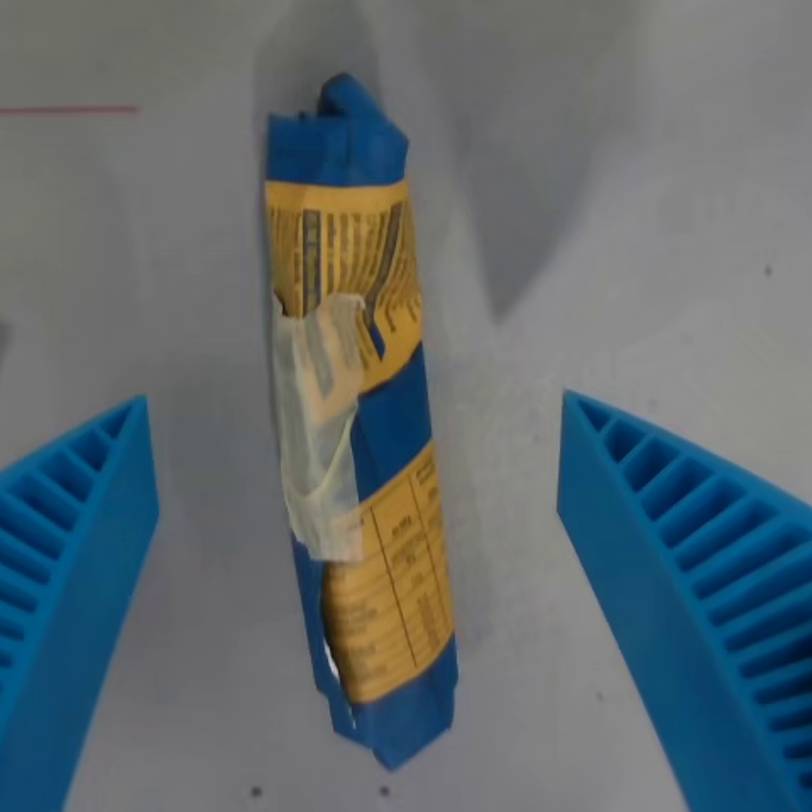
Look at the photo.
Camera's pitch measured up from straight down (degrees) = 22
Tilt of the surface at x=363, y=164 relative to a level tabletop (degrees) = 11
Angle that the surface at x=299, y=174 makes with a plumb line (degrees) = 36
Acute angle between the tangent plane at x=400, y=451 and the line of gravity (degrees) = 41
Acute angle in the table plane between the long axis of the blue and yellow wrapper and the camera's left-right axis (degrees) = 84
